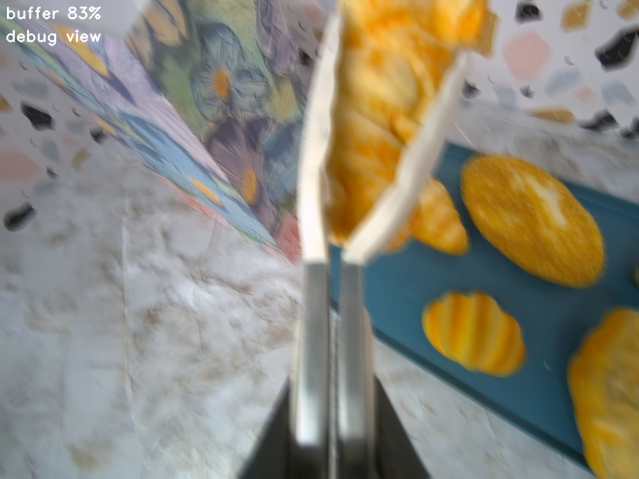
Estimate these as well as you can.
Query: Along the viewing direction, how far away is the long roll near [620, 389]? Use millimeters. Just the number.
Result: 207
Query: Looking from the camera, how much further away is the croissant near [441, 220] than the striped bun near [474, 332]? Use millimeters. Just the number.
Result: 56
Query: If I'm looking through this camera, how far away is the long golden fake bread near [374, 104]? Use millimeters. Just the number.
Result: 107
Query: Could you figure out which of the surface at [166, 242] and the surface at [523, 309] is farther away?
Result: surface at [166, 242]
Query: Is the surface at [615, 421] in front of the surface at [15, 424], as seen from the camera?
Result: yes
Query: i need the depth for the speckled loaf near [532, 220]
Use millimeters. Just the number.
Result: 258
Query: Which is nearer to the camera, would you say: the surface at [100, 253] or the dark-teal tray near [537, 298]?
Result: dark-teal tray near [537, 298]
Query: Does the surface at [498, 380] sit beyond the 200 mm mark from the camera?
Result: yes
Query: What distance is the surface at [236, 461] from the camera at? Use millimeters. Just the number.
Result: 284
